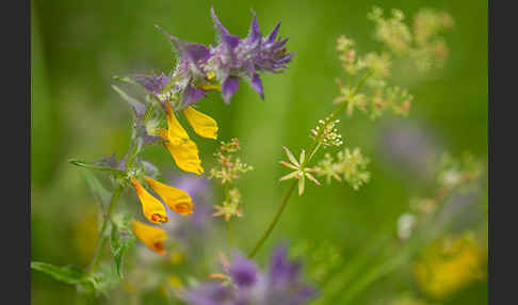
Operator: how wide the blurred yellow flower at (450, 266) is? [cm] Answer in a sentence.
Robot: The blurred yellow flower at (450, 266) measures 3.1 cm across.
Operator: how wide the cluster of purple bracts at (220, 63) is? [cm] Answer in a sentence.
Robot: The cluster of purple bracts at (220, 63) measures 2.6 cm across.
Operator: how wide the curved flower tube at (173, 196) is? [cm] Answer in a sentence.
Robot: The curved flower tube at (173, 196) measures 0.6 cm across.
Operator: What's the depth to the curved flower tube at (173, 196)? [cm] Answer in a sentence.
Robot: The distance from the camera to the curved flower tube at (173, 196) is 24.6 cm.
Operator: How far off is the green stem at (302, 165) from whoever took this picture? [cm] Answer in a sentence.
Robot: Relative to the camera, the green stem at (302, 165) sits at a depth of 25.0 cm.
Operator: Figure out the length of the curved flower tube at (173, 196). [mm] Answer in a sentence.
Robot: In real life, the curved flower tube at (173, 196) is about 17 mm long.
